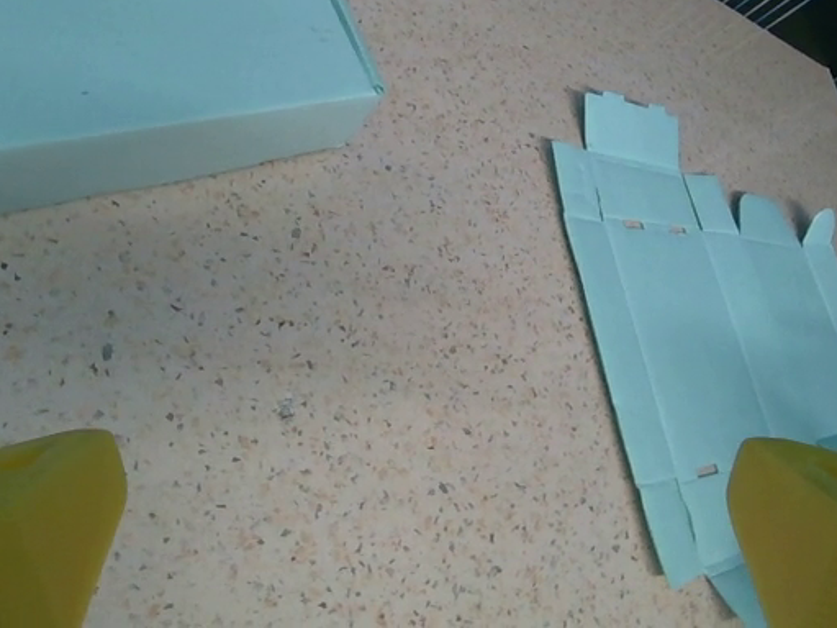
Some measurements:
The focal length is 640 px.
Question: What is the depth gap between the gripper fingertips and the paper box at (112, 33), along the approach direction only?
Options: 2.8 inches | 5.6 inches | 11.4 inches
Answer: 5.6 inches

Question: Which way and how far, horizontally and vertically, to line the fingers up with the paper box at (112, 33)?
Options: 4.0 inches right, 1.5 inches up | 4.0 inches left, 1.5 inches up | 4.0 inches right, 1.5 inches down | 4.0 inches left, 1.5 inches down
Answer: 4.0 inches left, 1.5 inches up

